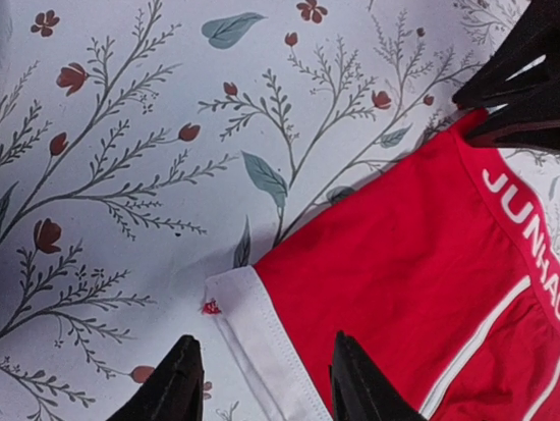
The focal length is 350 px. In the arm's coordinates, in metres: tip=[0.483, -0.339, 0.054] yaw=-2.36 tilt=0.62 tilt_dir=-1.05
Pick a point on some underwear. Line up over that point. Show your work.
Underwear: at (433, 265)
Spot straight below the gripper: (247, 314)
Gap right in the image ≈ 0.092 m
Gap up in the image ≈ 0.016 m
Image right, in the arm's axes = (cos(yaw), sin(yaw)) = (cos(-2.36), sin(-2.36)) = (-0.710, -0.704)
Image up, in the arm's axes = (-sin(yaw), cos(yaw)) = (0.704, -0.710)
Move = gap right × image right + gap up × image up = 0.092 × (-0.710, -0.704) + 0.016 × (0.704, -0.710) = (-0.054, -0.076) m
Goal = tip + move = (0.483, -0.339) + (-0.054, -0.076) = (0.429, -0.415) m
Distance to move = √((-0.054)² + (-0.076)²) = 0.093 m
Lined up before the move (within 0.02 m)? 0.093 ≥ 0.02, so no
